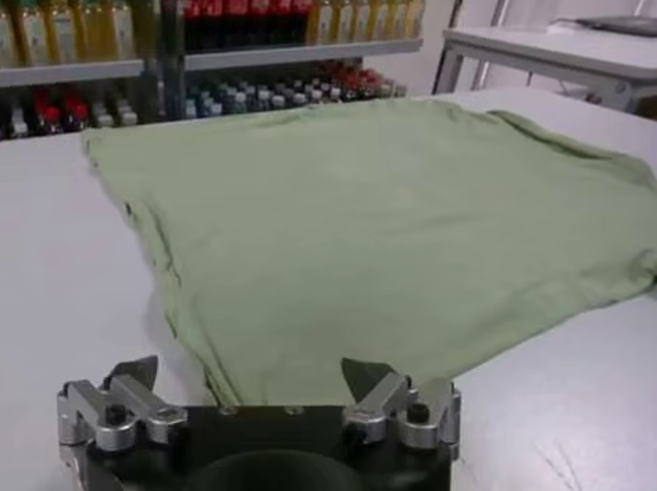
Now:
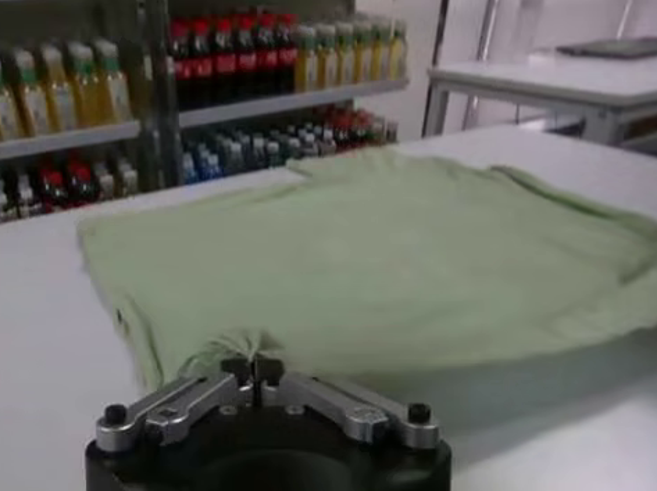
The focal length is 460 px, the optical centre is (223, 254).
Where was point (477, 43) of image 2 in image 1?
[493, 10]
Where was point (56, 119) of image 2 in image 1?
[55, 50]
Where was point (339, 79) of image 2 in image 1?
[352, 34]
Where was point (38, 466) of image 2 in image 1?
[43, 373]
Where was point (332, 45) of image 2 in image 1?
out of view
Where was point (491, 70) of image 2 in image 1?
[508, 35]
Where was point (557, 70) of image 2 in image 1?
[576, 40]
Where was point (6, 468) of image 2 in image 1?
[8, 373]
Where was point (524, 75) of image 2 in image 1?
[543, 43]
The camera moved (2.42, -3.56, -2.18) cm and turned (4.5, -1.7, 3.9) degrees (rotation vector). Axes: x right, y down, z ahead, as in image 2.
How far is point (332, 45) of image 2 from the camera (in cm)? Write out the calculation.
Same point in image 1: out of view, so can't triangulate
Estimated depth ~ 144.7 cm
